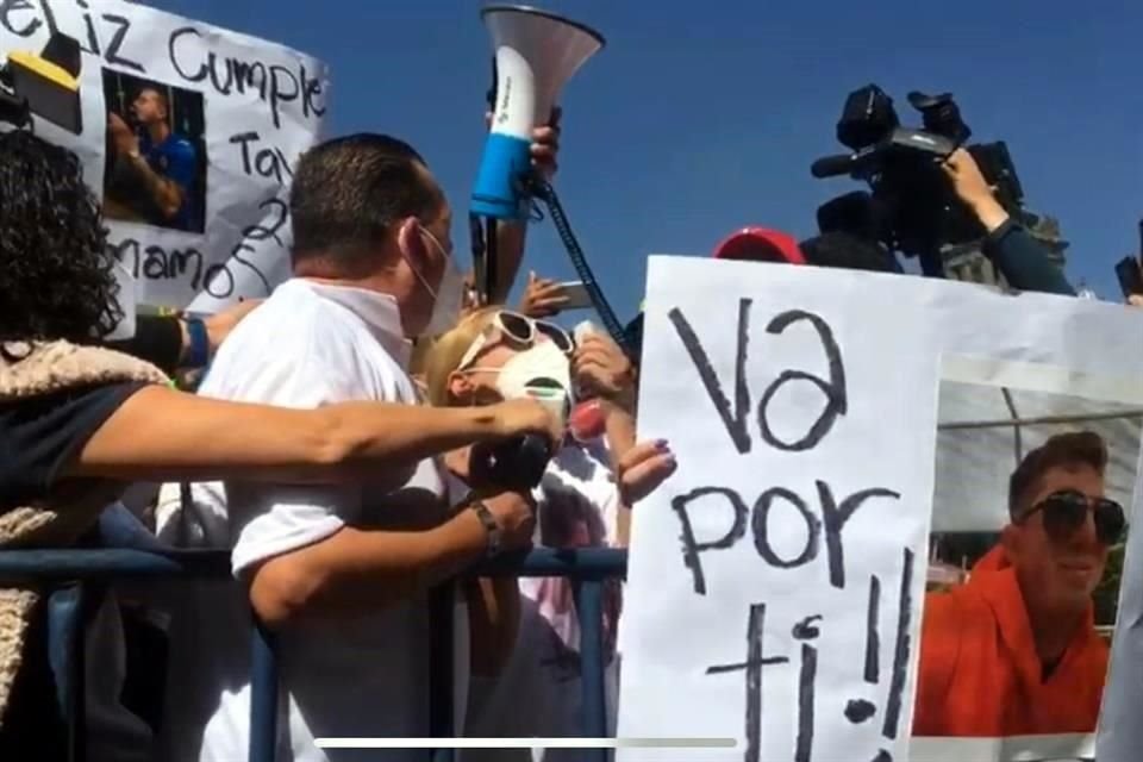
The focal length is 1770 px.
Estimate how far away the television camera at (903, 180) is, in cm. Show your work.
Endpoints: (844, 104), (982, 233)
Real size: about 28.3 cm
Size in pixels = sqrt((982 - 844)^2 + (233 - 104)^2) = 189 px
Distance from the camera = focal length * real size / size in pixels = 1770 * 28.3 / 189 = 265.0 cm
